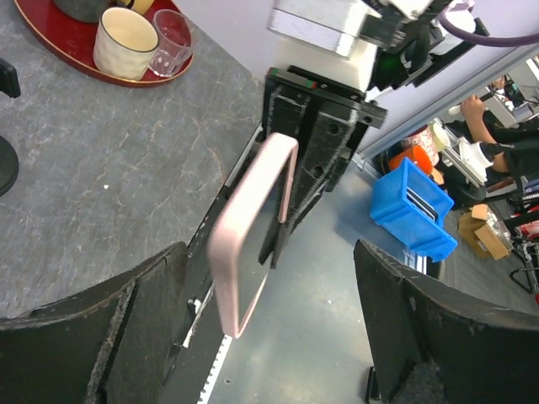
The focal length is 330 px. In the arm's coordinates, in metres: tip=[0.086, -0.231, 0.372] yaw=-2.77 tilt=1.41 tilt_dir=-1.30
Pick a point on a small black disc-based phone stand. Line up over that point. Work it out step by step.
Small black disc-based phone stand: at (10, 87)
Going straight down, the gripper lands at: (115, 333)
Error right in the image ≈ -0.162 m
Error up in the image ≈ 0.180 m
Image right, in the arm's axes = (cos(yaw), sin(yaw)) = (cos(-2.77), sin(-2.77)) = (-0.932, -0.363)
Image up, in the arm's axes = (-sin(yaw), cos(yaw)) = (0.363, -0.932)
Move = error right × image right + error up × image up = -0.162 × (-0.932, -0.363) + 0.180 × (0.363, -0.932) = (0.216, -0.109) m
Goal = tip + move = (0.086, -0.231) + (0.216, -0.109) = (0.302, -0.340) m
Length of the move = √(0.216² + (-0.109)²) = 0.242 m
Lined up before moving (within 0.02 m)? 0.242 ≥ 0.02, so no
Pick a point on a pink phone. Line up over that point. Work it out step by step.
Pink phone: at (238, 233)
Going straight down, the gripper lands at: (115, 333)
Error right in the image ≈ -0.026 m (measured in the arm's xy plane; from this camera angle, the point appears right of the landing spot)
Error up in the image ≈ -0.009 m (measured in the arm's xy plane; from this camera angle, the point appears above the landing spot)
Image right, in the arm's axes = (cos(yaw), sin(yaw)) = (cos(-2.77), sin(-2.77)) = (-0.932, -0.363)
Image up, in the arm's axes = (-sin(yaw), cos(yaw)) = (0.363, -0.932)
Move = error right × image right + error up × image up = -0.026 × (-0.932, -0.363) + (-0.009) × (0.363, -0.932) = (0.021, 0.018) m
Goal = tip + move = (0.086, -0.231) + (0.021, 0.018) = (0.107, -0.213) m
Length of the move = √(0.021² + 0.018²) = 0.028 m
Lined up before moving (within 0.02 m)? 0.028 ≥ 0.02, so no
